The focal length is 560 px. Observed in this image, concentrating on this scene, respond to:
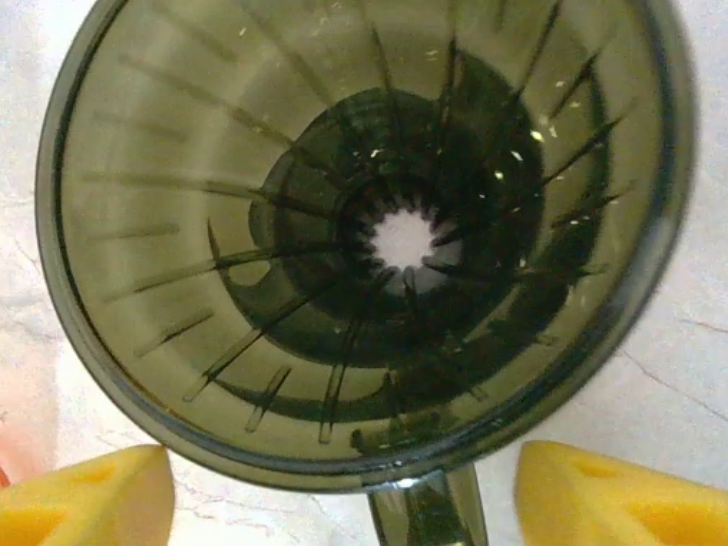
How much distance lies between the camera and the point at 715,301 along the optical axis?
0.14 m

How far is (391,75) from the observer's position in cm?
12.3

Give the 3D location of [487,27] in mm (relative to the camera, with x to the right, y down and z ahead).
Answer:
(22, -44, 102)

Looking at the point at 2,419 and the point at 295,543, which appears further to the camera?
the point at 2,419

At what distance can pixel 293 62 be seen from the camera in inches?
4.75

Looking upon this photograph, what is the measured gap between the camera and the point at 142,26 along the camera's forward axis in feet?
0.34

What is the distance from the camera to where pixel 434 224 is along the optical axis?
156mm

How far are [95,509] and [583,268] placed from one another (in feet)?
0.24

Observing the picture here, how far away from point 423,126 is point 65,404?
15.0cm

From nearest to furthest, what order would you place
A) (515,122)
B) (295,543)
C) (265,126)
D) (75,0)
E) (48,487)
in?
(48,487)
(515,122)
(265,126)
(295,543)
(75,0)

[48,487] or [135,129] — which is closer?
[48,487]

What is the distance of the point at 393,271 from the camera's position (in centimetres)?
16.0

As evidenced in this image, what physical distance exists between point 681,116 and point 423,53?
2.21 inches

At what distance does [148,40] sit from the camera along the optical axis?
10.5 centimetres

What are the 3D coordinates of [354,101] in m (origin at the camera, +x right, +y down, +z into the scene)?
(-0.002, -0.040, 0.131)

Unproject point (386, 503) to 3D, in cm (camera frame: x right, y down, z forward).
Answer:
(0.3, 3.7, 9.1)

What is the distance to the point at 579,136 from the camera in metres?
0.09

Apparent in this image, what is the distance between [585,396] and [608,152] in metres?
0.08

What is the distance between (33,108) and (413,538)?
20.9 cm

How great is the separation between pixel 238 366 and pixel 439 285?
0.06m

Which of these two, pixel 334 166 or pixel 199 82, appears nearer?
pixel 199 82

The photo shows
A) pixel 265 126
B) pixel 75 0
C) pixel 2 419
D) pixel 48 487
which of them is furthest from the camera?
pixel 75 0

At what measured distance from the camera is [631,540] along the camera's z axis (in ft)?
0.21
